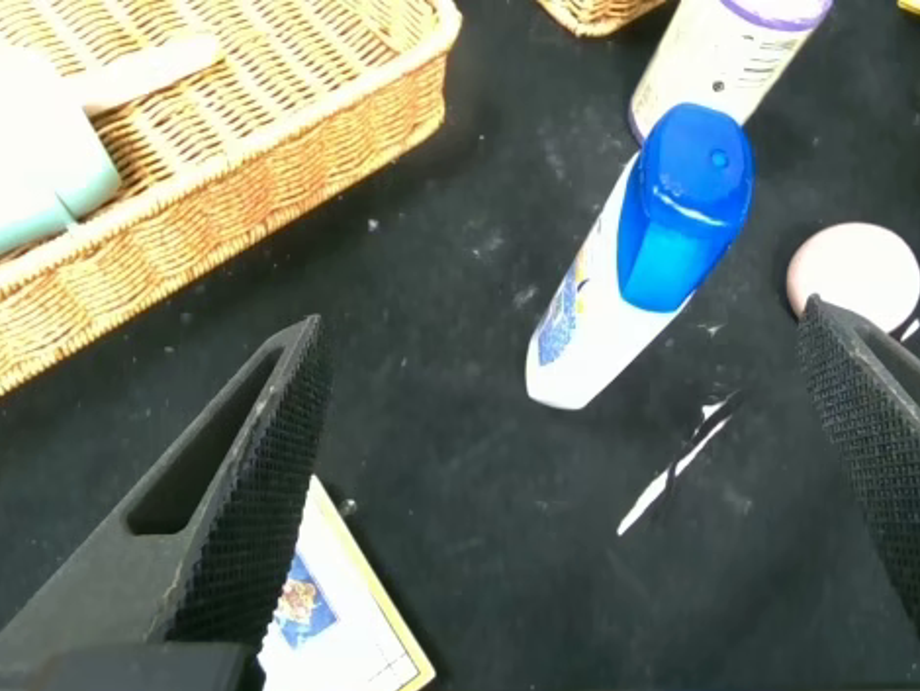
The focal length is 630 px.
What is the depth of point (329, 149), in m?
0.305
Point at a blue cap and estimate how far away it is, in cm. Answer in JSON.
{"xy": [688, 192], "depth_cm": 17.3}
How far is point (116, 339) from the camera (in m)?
0.289
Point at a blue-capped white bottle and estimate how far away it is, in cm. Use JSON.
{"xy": [666, 231], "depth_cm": 17.7}
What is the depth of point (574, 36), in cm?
41.1
